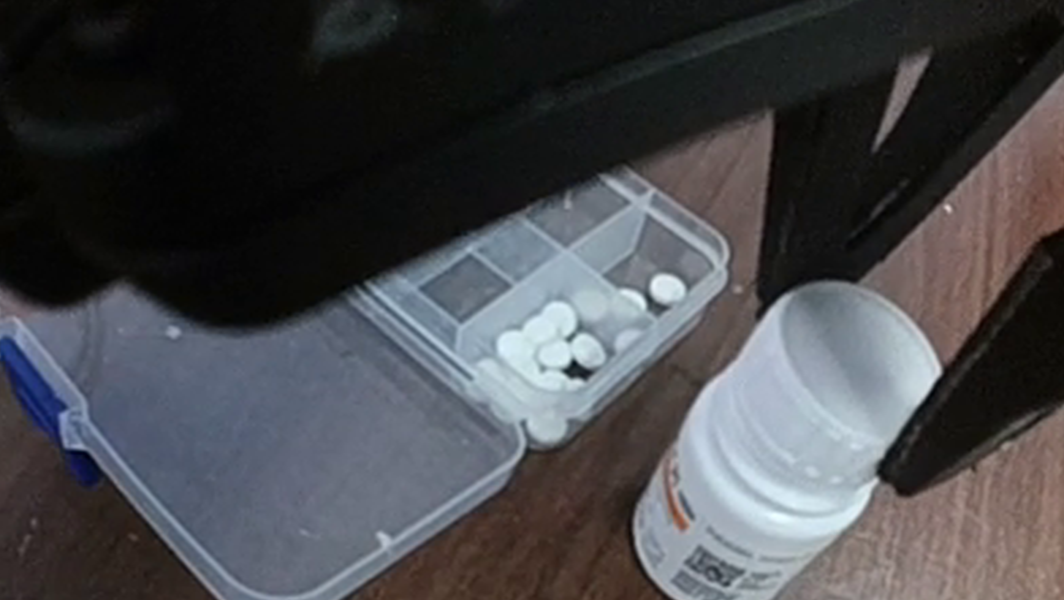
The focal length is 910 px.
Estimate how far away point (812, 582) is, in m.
0.178
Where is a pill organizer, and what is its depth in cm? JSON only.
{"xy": [294, 457], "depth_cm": 16.9}
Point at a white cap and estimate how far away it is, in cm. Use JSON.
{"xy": [831, 376], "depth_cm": 12.4}
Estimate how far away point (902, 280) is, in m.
0.234
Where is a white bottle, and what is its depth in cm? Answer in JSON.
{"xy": [764, 479], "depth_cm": 13.5}
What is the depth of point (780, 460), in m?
0.132
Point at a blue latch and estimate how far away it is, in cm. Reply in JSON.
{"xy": [33, 392], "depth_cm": 13.3}
